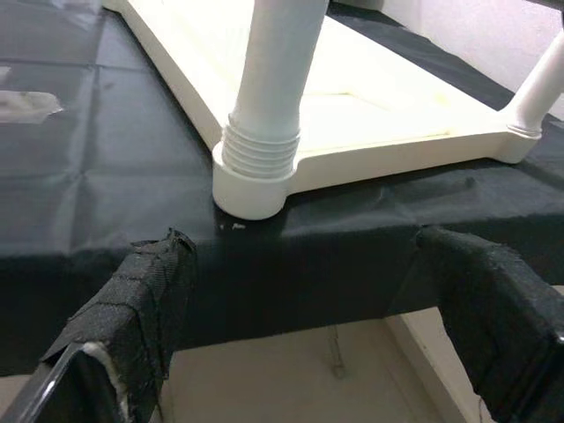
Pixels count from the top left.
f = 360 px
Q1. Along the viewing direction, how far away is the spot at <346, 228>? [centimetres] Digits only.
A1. 24.1

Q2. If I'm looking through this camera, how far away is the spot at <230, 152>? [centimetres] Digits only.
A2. 20.5

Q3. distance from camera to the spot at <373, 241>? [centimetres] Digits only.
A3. 24.4

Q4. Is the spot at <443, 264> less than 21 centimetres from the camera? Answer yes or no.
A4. yes

